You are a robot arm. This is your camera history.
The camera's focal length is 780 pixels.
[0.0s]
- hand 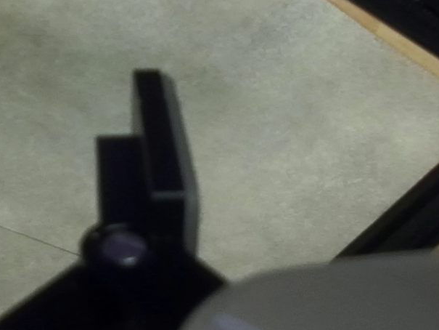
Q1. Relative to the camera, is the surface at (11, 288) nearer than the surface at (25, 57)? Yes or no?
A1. no

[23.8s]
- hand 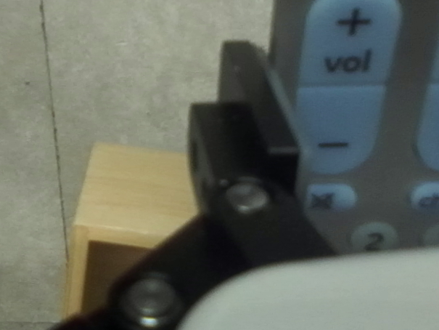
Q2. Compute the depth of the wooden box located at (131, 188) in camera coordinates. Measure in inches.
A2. 11.1 inches

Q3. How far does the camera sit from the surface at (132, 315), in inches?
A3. 4.1 inches

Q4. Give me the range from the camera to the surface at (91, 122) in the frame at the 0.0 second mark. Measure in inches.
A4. 12.3 inches

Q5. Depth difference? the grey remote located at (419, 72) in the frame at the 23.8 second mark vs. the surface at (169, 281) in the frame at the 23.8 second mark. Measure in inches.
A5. 1.2 inches

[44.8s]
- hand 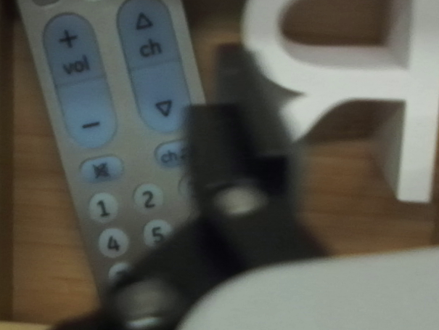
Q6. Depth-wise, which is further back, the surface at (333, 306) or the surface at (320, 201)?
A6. the surface at (320, 201)

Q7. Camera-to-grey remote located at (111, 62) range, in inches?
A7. 9.2 inches

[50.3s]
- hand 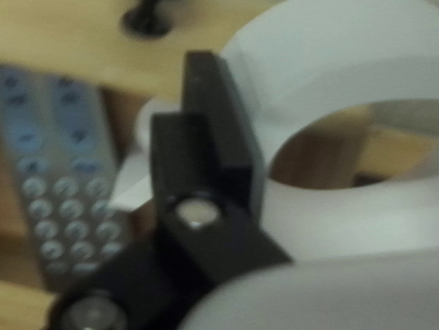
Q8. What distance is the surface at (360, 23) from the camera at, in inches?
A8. 6.2 inches

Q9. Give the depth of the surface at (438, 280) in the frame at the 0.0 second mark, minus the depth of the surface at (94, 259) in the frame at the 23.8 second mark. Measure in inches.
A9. -6.9 inches

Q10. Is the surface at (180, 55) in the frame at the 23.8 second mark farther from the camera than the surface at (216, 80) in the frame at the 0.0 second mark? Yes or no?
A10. yes

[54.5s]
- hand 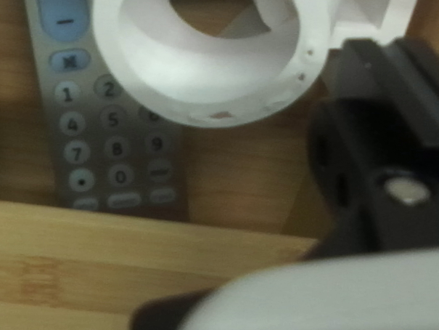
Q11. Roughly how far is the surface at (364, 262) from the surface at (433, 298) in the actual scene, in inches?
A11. 0.3 inches

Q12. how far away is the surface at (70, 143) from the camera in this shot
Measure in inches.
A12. 11.1 inches

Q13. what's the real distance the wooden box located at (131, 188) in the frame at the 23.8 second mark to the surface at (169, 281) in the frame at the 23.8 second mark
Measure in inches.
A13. 6.9 inches

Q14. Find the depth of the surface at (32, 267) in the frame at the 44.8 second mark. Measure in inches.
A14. 10.8 inches

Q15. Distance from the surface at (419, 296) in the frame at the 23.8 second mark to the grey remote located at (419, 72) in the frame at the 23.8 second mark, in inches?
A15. 2.6 inches

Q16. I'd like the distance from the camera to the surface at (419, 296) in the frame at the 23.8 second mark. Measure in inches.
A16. 3.3 inches

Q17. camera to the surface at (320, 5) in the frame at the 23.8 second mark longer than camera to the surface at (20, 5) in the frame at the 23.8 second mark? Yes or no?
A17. no

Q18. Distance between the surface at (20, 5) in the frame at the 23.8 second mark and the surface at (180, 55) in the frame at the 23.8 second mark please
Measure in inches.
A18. 3.2 inches

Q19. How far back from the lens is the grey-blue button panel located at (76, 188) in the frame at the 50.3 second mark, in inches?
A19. 13.3 inches

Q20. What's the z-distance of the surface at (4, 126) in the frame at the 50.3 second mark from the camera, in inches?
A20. 12.7 inches

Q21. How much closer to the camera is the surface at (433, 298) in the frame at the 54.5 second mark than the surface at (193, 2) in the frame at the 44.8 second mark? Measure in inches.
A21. 5.9 inches

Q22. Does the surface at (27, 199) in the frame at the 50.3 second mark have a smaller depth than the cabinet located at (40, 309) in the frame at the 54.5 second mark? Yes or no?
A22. no

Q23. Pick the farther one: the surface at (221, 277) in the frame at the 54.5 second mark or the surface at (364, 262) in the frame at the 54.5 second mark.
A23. the surface at (221, 277) in the frame at the 54.5 second mark

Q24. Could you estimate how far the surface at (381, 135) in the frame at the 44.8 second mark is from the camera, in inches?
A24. 10.0 inches

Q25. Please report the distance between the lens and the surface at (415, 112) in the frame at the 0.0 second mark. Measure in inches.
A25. 13.8 inches

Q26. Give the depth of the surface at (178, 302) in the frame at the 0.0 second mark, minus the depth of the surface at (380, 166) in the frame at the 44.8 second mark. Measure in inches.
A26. -6.5 inches

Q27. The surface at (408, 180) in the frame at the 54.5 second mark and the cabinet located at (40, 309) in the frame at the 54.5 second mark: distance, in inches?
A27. 6.9 inches

